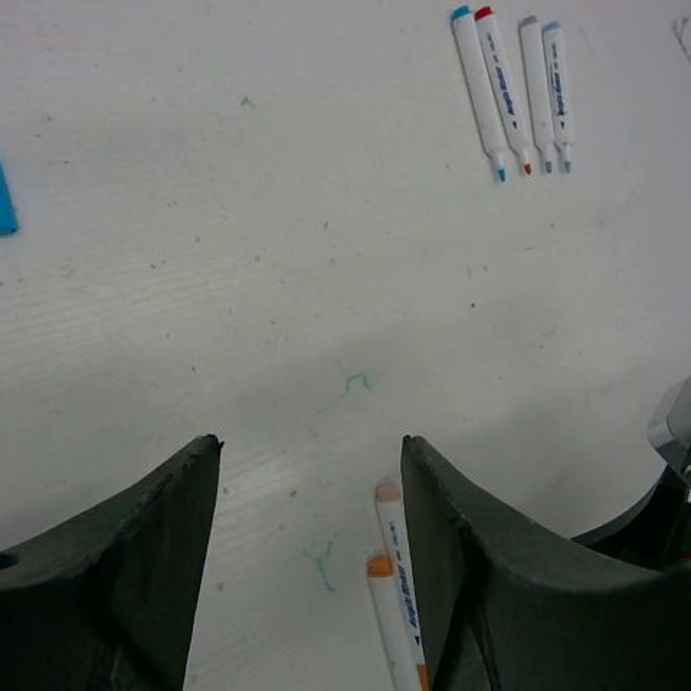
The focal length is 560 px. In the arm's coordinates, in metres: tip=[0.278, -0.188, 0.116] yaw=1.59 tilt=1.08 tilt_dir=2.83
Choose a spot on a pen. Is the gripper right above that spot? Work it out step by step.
Pen: at (488, 28)
Spot straight below the gripper: (194, 438)
Offset right in the image ≈ 0.181 m
Offset up in the image ≈ 0.264 m
Image right, in the arm's axes = (cos(yaw), sin(yaw)) = (cos(1.59), sin(1.59)) = (-0.019, 1.000)
Image up, in the arm's axes = (-sin(yaw), cos(yaw)) = (-1.000, -0.019)
Move = offset right · image right + offset up · image up = 0.181 · (-0.019, 1.000) + 0.264 · (-1.000, -0.019) = (-0.267, 0.176) m
Target = tip + move = (0.278, -0.188) + (-0.267, 0.176) = (0.011, -0.012) m
Length of the move = √((-0.267)² + 0.176²) = 0.320 m
Lined up (within 0.02 m)? 0.320 ≥ 0.02, so no
